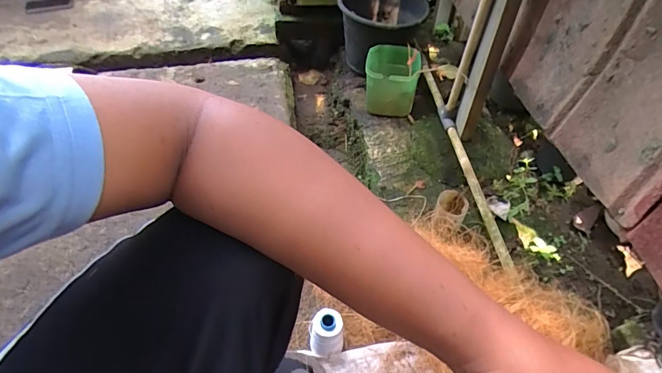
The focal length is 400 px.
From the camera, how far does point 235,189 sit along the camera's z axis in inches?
10.42

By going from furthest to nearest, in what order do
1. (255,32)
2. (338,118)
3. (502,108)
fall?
(255,32), (338,118), (502,108)

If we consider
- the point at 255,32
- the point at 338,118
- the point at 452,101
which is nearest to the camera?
the point at 452,101

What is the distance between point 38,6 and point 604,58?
6.701 ft

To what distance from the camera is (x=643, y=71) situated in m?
0.58

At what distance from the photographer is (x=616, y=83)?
0.62 m

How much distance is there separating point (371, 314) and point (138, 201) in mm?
179

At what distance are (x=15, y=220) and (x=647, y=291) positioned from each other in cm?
103.3

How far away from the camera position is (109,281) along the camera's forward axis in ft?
1.10

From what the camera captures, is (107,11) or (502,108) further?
(107,11)

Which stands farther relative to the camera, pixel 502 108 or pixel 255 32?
pixel 255 32

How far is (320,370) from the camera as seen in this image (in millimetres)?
689

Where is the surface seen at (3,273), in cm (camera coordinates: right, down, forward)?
(-67.4, 18.0, 83.4)

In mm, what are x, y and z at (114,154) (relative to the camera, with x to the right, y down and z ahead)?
(-140, -21, 262)

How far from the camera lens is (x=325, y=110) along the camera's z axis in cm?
129.7

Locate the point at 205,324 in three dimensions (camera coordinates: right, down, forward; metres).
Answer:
(-0.098, 0.108, 0.319)

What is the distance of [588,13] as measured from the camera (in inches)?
26.00

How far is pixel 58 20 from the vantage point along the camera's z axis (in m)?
1.71

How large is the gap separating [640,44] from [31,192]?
733 millimetres

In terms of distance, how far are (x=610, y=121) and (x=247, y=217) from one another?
630mm

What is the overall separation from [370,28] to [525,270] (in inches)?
29.72

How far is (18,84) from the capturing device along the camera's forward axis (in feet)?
0.71
